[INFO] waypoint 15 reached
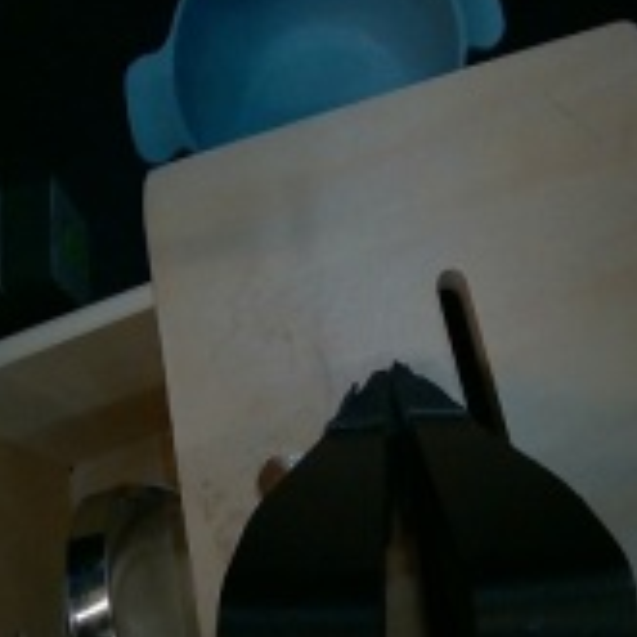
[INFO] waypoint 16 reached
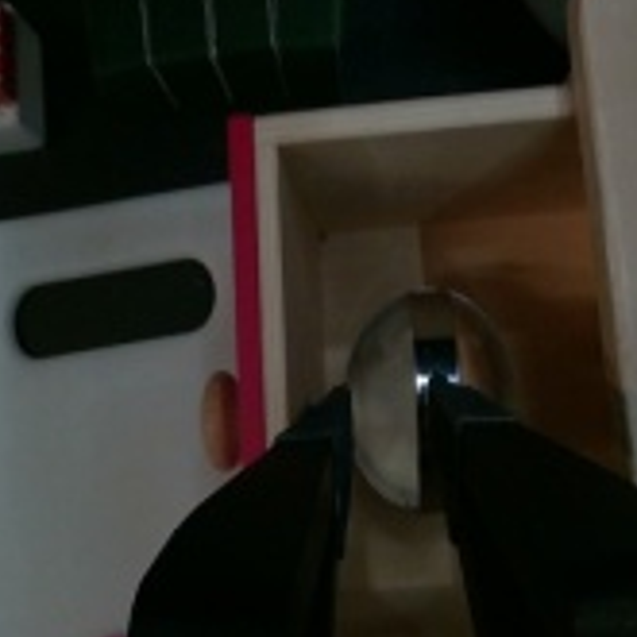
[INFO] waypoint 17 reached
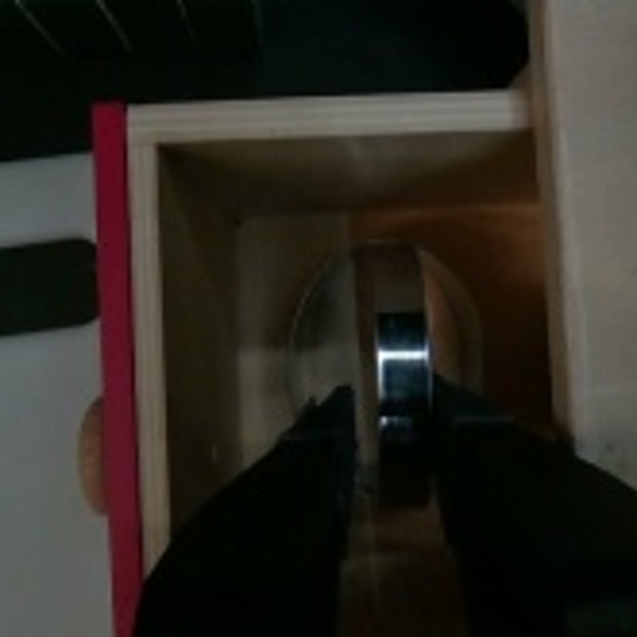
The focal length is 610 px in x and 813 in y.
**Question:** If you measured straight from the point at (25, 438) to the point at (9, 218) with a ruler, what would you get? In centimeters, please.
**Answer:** I get 5.4 cm.

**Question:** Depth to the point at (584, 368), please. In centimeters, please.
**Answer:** Approximately 10.3 cm.

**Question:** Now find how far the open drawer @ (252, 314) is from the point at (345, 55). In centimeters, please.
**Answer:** My estimate is 7.0 cm.

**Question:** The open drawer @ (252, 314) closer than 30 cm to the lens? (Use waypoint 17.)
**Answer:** yes

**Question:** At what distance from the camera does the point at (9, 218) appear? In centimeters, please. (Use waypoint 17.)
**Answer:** 20.1 cm or so.

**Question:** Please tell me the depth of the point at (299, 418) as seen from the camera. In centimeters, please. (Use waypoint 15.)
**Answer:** 13.9 cm.

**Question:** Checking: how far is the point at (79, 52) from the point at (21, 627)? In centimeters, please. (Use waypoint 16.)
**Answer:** Straight line: 16.9 cm.

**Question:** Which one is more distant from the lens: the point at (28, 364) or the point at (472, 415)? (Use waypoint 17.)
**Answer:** The point at (28, 364), I'd say.

